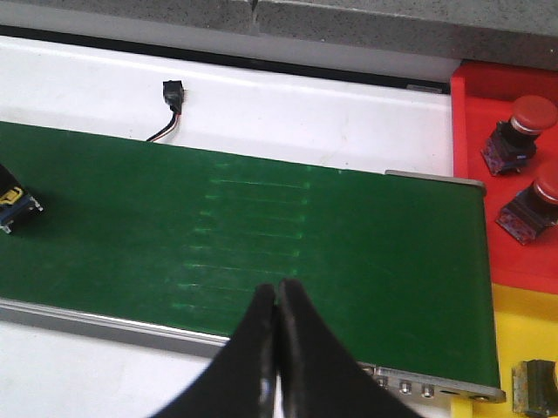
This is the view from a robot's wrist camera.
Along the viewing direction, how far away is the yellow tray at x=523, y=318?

13.6 inches.

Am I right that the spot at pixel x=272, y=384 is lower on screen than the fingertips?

Yes.

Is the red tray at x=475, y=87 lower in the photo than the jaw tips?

No.

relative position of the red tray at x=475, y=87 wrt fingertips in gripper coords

Right 8.1 inches, up 0.8 inches, forward 14.9 inches.

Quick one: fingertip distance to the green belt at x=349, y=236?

8.1 inches.

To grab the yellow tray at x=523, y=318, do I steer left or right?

Right.

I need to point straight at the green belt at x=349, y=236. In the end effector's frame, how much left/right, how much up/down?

Right 1.9 inches, down 2.6 inches.

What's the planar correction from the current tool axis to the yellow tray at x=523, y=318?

Right 7.6 inches, down 5.5 inches.

